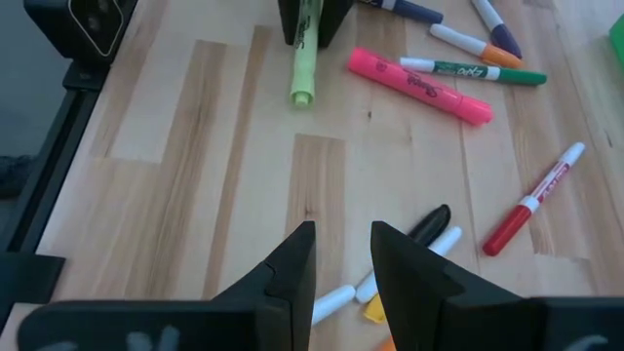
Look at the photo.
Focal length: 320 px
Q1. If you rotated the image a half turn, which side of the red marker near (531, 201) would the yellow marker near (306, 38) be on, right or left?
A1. Right.

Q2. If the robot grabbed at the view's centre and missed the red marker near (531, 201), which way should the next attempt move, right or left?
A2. Right.

